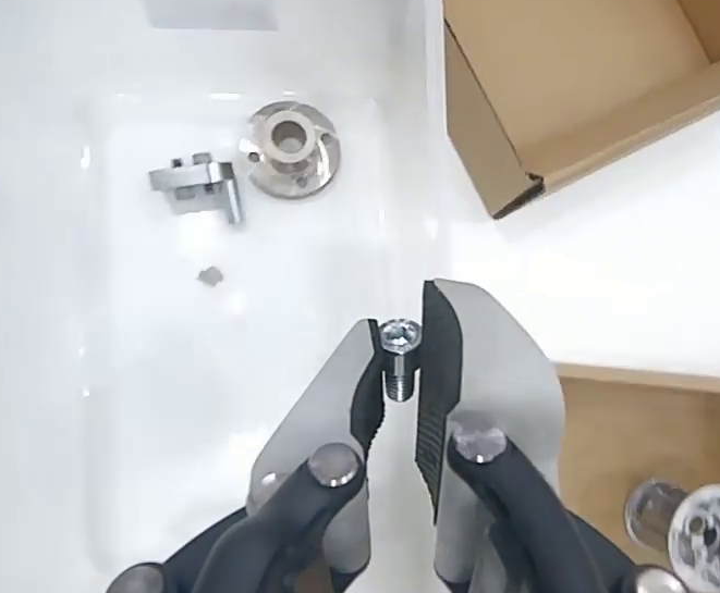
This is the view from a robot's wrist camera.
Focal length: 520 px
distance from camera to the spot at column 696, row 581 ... 24.8cm
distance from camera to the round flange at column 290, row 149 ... 30.3cm
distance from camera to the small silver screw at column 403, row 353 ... 11.6cm
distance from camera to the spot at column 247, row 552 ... 7.4cm
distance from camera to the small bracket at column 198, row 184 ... 29.4cm
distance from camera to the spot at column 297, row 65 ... 28.9cm
